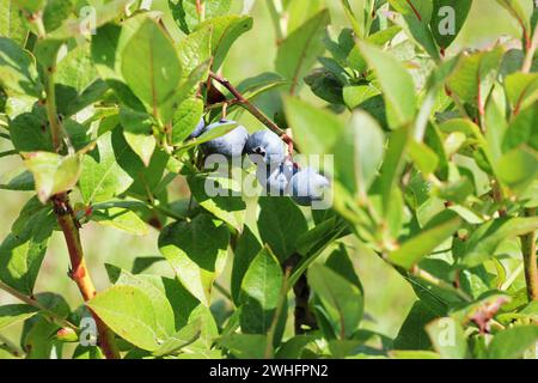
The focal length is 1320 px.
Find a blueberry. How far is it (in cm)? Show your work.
Position in the image: (227, 140)
Opposite edges: (202, 144), (248, 138)
Span in the image = √((248 − 202)² + (144 − 138)²) = 46 px
True span ≈ 1.4 cm
Depth = focal length × true span ÷ span in the image = 1320 × 1.4 ÷ 46 = 40.2 cm
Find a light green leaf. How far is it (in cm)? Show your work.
Position in the image: (196, 253)
Opposite edges: (190, 223), (206, 305)
Span in the image = √((206 − 190)² + (305 − 223)²) = 84 px
True span ≈ 2.7 cm
Depth = focal length × true span ÷ span in the image = 1320 × 2.7 ÷ 84 = 42.4 cm
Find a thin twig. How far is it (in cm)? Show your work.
Position in the image: (73, 229)
Opposite edges: (47, 68), (109, 358)
Span in the image = √((109 − 47)² + (358 − 68)²) = 297 px
True span ≈ 8.8 cm
Depth = focal length × true span ÷ span in the image = 1320 × 8.8 ÷ 297 = 39.1 cm
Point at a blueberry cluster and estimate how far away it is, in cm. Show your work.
Position in the image: (267, 162)
Opposite edges: (200, 121), (323, 195)
Span in the image = √((323 − 200)² + (195 − 121)²) = 144 px
True span ≈ 4.4 cm
Depth = focal length × true span ÷ span in the image = 1320 × 4.4 ÷ 144 = 40.3 cm
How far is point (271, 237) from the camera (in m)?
0.439
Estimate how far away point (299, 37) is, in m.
0.349
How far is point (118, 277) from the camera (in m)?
0.415
